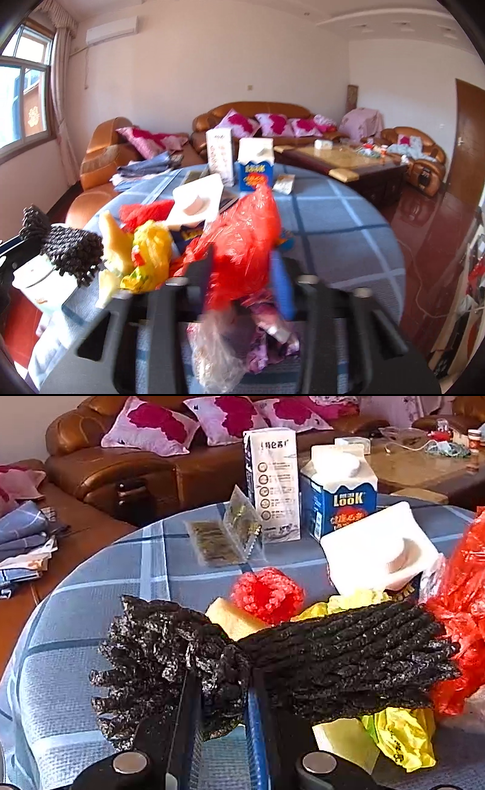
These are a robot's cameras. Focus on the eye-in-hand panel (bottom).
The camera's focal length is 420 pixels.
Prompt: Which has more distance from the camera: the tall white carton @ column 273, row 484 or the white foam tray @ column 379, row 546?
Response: Looks like the tall white carton.

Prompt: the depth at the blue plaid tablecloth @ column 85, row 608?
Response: The camera is 36.5 centimetres from the blue plaid tablecloth @ column 85, row 608.

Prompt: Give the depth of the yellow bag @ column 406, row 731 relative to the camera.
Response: 17.9 centimetres or so.

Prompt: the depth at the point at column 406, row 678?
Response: The point at column 406, row 678 sits about 12.7 centimetres away.

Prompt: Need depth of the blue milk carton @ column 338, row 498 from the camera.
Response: Depth: 45.7 centimetres.

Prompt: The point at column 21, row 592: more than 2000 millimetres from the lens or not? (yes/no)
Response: no

